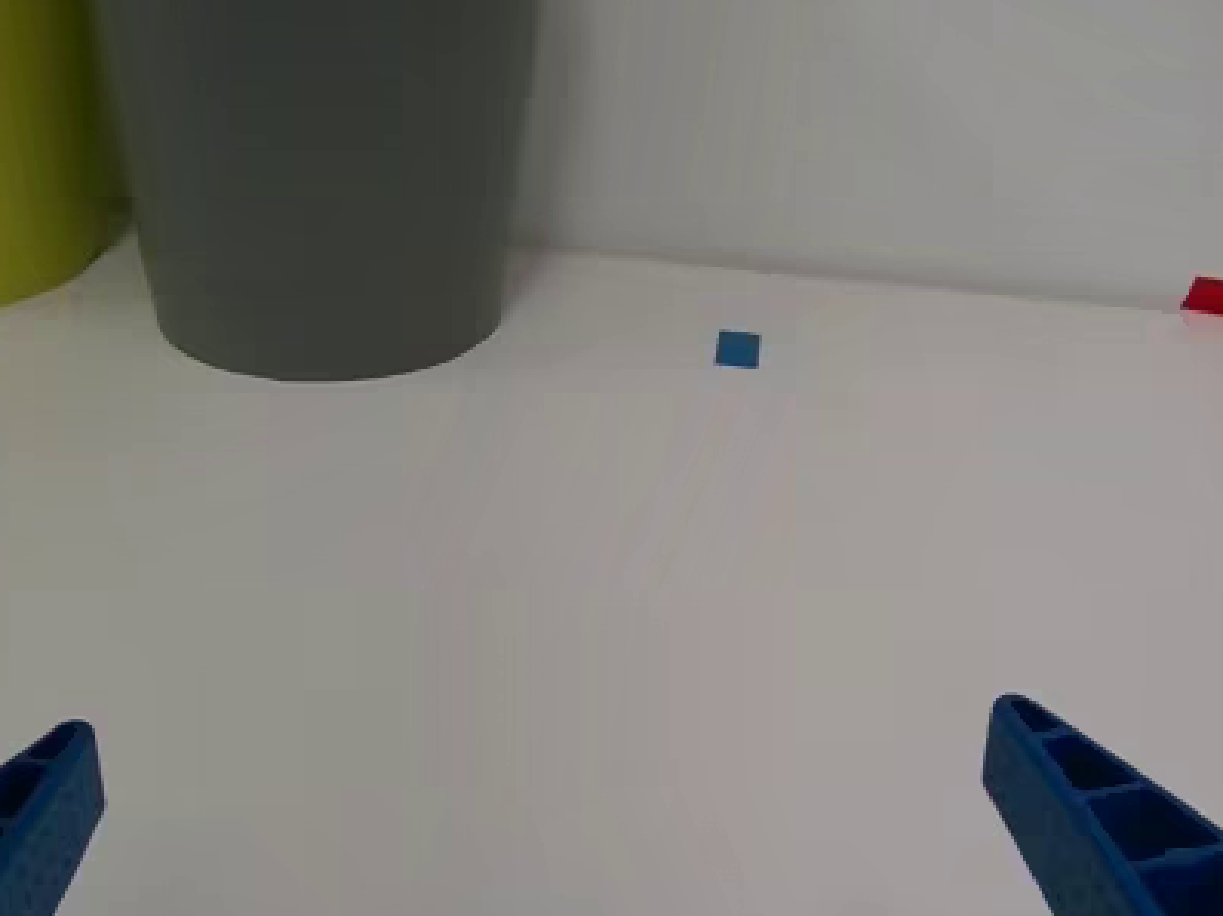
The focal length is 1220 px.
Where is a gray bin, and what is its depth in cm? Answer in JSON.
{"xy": [318, 41], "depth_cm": 42.6}
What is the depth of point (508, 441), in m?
0.459
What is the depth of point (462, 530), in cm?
40.1
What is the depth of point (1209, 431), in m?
0.492
